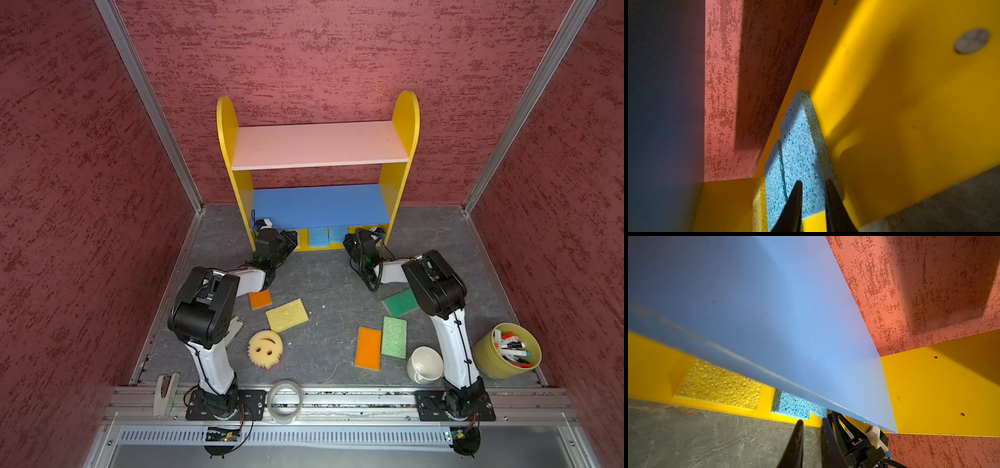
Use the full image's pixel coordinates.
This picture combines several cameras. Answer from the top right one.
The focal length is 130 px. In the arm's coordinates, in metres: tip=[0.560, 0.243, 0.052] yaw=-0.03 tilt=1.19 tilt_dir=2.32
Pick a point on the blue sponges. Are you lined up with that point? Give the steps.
Blue sponges: pixel (803, 144)
Spot straight below the gripper: (821, 186)
Offset right in the picture ≈ -0.028 m
Offset up in the picture ≈ 0.029 m
Picture right, in the arm's axes = (cos(yaw), sin(yaw)) = (cos(-0.03), sin(-0.03)) = (1.000, -0.030)
Picture up, in the arm's axes = (-sin(yaw), cos(yaw)) = (0.030, 1.000)
Move = offset right * picture right + offset up * picture up = -0.028 * (1.000, -0.030) + 0.029 * (0.030, 1.000) = (-0.027, 0.030) m
Target = tip + move = (0.560, 0.243) + (-0.027, 0.030) = (0.533, 0.273) m
Distance to move = sqrt((-0.027)^2 + 0.030^2) = 0.040 m
Lined up (within 0.02 m)? 0.040 >= 0.02, so no
